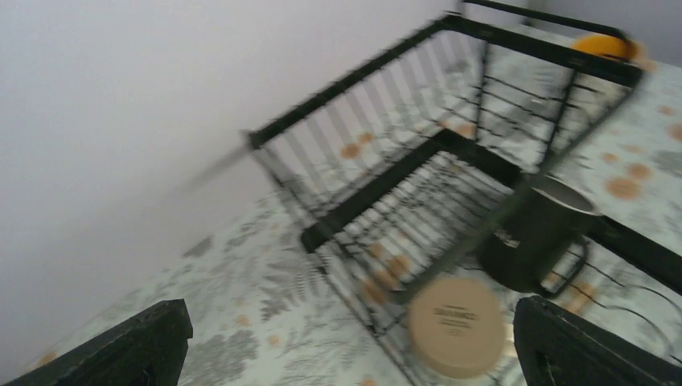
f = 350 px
Looking at the gripper, is the mug at (529, 243) off to its left or its right?
Answer: Going by the photo, right.
Along the approach direction, how far must the gripper still advance to reach the mug at (529, 243)?
Answer: Around 23.1 centimeters to go.
